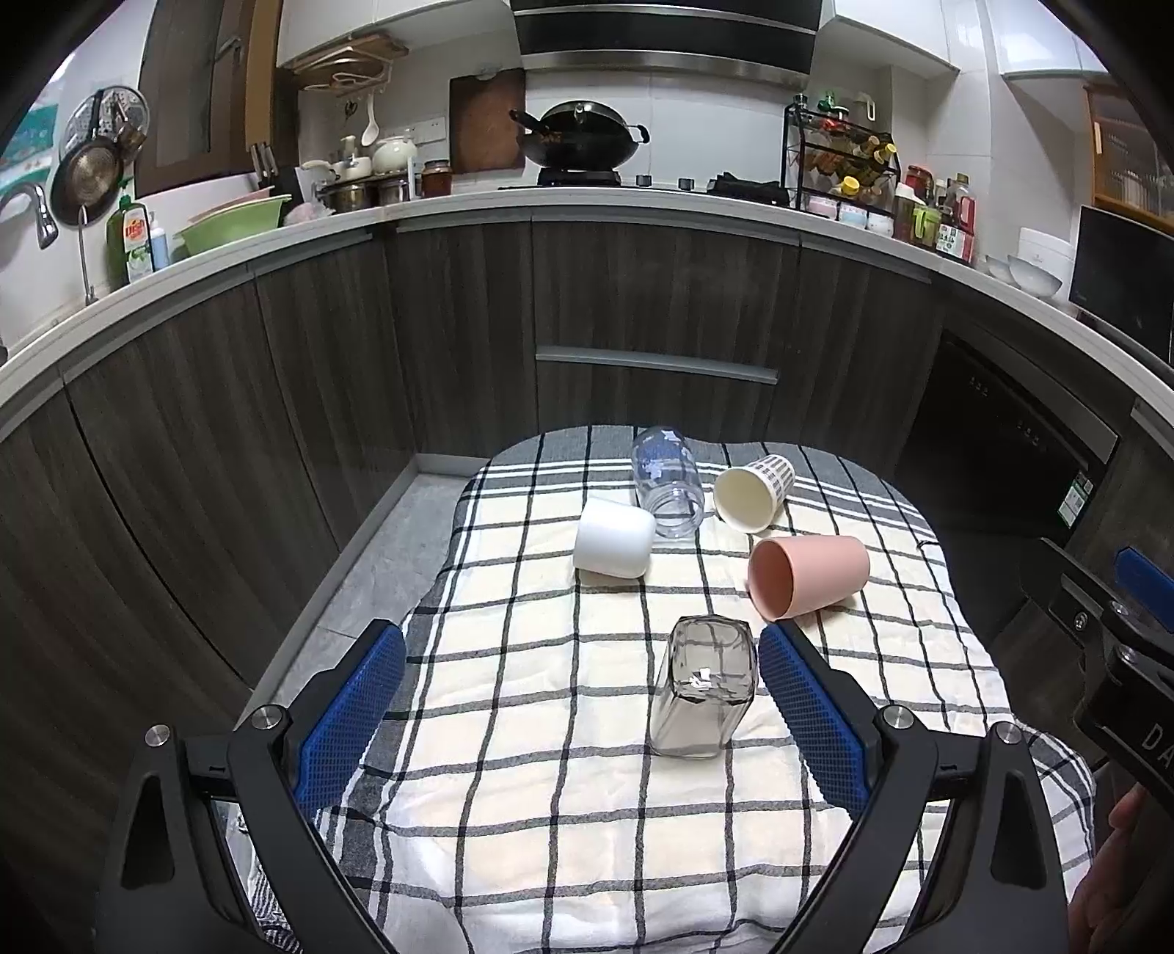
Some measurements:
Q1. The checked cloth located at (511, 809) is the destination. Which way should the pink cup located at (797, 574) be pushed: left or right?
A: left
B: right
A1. A

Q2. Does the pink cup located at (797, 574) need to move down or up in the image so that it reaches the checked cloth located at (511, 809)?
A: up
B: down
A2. B

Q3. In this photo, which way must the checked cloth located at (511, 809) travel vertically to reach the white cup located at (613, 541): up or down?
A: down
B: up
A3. B

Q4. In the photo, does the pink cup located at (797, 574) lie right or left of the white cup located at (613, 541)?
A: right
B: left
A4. A

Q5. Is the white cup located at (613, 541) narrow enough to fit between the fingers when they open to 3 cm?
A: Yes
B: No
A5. B

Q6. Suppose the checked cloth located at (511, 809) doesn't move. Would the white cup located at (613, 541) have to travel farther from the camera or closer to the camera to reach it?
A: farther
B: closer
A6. B

